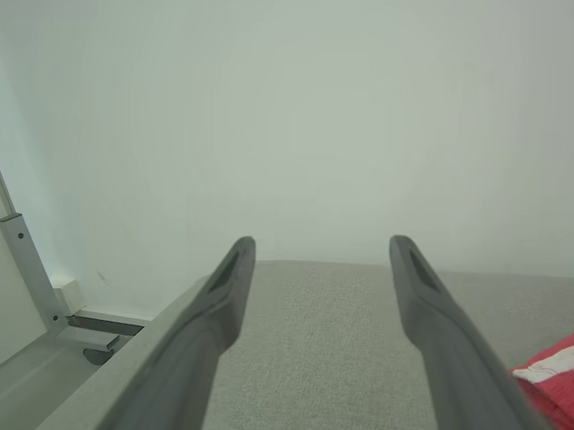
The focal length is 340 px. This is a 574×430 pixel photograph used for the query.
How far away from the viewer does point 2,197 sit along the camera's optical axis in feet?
2.74

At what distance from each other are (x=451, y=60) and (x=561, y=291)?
1.183 feet

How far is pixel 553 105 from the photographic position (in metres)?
0.46

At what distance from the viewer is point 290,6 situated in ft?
1.81

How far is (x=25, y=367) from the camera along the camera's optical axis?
84.0cm

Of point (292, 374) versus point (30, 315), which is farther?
point (30, 315)

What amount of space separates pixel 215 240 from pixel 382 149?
15.60 inches

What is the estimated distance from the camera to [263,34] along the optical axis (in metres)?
0.58

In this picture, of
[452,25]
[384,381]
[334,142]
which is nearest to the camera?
[384,381]

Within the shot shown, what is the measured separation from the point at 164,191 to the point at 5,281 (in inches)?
18.38

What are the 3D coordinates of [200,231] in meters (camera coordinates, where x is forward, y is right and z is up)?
(0.741, -0.186, -0.036)

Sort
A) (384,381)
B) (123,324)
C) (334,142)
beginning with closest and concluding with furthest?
(384,381) < (334,142) < (123,324)

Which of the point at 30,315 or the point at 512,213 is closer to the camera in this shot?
the point at 512,213

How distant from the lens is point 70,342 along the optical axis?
0.87 metres

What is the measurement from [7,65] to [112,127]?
300mm

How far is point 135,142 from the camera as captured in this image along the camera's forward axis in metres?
0.73

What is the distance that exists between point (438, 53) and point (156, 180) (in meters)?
0.59

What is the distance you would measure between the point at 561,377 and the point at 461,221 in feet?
1.31

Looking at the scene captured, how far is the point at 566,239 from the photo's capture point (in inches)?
19.97

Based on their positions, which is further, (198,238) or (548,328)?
(198,238)

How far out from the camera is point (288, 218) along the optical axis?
663mm

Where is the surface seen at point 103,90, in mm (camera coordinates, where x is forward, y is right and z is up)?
(727, -375, 254)

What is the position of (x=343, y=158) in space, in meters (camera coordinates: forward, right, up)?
(0.592, 0.100, 0.100)
